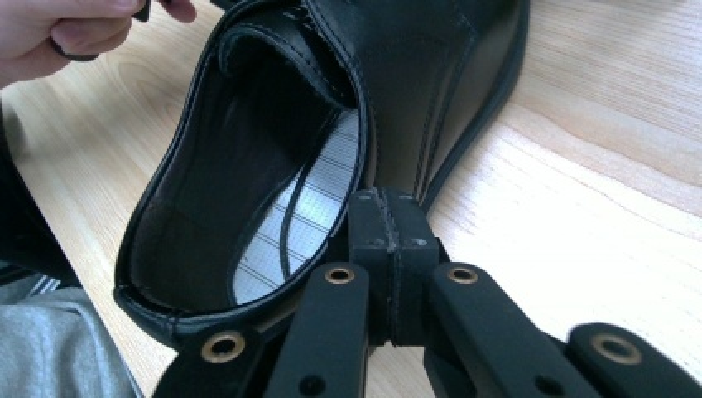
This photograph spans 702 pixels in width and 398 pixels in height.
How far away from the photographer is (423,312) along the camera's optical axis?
8.0 centimetres

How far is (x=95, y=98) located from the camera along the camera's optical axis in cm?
30.9

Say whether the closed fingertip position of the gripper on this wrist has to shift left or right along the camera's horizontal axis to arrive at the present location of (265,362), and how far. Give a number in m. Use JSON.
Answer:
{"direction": "left", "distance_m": 0.022}

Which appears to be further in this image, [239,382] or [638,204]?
[638,204]

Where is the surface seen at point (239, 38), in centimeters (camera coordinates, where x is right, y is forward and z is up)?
(-4.7, 15.3, 6.8)

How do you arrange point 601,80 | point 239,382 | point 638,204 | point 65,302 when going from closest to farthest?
point 239,382, point 638,204, point 601,80, point 65,302

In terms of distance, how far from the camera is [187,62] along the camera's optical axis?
0.28 meters

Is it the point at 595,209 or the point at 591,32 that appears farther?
the point at 591,32

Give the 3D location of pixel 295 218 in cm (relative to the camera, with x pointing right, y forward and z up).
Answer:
(-3.0, 19.9, -1.1)

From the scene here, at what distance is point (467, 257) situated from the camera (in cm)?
16.2

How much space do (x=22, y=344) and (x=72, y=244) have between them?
2.84 inches

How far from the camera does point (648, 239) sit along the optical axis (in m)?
0.14

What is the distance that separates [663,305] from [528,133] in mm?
87

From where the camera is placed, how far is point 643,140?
6.12 inches

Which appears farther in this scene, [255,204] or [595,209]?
[255,204]

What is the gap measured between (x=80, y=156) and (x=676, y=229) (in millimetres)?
378

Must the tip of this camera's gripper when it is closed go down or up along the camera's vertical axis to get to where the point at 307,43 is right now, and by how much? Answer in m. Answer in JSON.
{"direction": "up", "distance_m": 0.061}

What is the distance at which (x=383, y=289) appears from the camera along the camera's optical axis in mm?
80

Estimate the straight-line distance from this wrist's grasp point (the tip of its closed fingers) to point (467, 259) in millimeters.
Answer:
70

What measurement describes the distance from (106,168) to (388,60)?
0.831 ft

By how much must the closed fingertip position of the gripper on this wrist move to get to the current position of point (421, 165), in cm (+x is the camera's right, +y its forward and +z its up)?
(2.0, 3.5, 2.0)

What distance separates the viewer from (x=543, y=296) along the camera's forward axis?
148 millimetres

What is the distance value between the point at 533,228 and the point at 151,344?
0.690 feet

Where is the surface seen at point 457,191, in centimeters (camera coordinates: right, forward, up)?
(5.2, 17.5, 0.3)

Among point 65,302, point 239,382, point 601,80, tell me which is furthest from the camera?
point 65,302

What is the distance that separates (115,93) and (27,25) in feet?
0.43

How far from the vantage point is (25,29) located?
7.03 inches
